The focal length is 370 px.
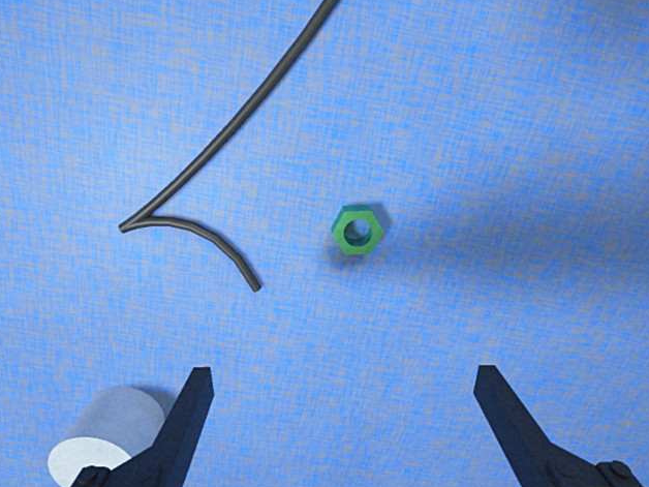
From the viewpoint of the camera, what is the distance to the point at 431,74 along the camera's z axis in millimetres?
193

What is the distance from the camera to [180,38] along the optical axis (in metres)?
0.186

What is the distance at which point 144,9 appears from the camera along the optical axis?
0.181m

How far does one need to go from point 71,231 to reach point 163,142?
81mm

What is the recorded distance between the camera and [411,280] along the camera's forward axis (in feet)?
0.770

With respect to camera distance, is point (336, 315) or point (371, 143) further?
point (336, 315)

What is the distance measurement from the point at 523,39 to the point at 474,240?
0.357 ft

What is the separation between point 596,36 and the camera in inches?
7.40

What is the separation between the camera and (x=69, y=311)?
239 millimetres

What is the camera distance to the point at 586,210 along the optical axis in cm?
22.0

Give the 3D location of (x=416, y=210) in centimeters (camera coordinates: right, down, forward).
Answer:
(5.5, -2.0, 21.9)

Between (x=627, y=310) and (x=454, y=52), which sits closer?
(x=454, y=52)

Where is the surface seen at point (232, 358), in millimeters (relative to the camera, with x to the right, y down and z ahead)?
(-63, 79, 254)

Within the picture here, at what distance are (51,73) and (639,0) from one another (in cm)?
29.8

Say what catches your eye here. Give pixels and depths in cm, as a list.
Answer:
- nut (362, 242): 21.7 cm
- cylinder (106, 433): 22.6 cm

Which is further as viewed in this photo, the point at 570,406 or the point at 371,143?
the point at 570,406

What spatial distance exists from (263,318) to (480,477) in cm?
22.1

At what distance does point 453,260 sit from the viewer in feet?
0.755
